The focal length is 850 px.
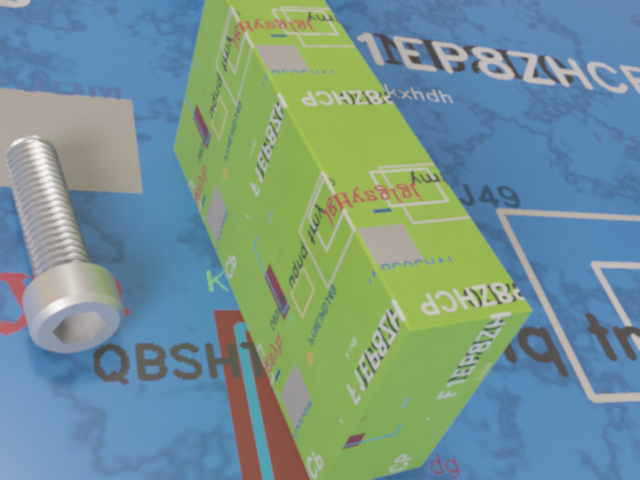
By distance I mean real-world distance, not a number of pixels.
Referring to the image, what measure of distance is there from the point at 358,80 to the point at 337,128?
31 mm

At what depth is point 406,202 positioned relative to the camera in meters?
0.257

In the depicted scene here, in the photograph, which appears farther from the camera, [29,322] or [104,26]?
[104,26]

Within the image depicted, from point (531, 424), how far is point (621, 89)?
0.294m

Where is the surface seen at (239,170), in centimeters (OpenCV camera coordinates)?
(-3.0, -2.6, 31.3)

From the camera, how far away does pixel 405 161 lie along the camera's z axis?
0.271 meters

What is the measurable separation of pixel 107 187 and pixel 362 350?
15.7 cm

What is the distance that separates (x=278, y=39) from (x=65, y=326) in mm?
124

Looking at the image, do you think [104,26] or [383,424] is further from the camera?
[104,26]

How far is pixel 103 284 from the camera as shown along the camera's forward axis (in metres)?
0.280

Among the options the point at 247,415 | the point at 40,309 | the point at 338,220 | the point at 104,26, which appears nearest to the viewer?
the point at 338,220

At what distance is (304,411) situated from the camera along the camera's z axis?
28.3 cm

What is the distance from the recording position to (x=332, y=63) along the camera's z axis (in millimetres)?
299

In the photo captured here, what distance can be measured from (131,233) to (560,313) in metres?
0.190

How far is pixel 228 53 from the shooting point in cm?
31.2

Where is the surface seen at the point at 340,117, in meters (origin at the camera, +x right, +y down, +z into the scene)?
(0.007, -0.040, 0.277)

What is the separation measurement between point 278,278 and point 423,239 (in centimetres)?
6.4

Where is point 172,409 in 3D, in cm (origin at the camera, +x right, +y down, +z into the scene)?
(-5.0, 5.8, 28.8)

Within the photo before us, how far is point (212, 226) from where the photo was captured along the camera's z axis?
0.344 m

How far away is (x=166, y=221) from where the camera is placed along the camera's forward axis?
34.9 cm

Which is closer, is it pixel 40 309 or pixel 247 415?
pixel 40 309

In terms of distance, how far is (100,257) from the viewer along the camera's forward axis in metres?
0.326

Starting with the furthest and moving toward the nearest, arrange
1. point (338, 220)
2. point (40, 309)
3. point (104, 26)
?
1. point (104, 26)
2. point (40, 309)
3. point (338, 220)
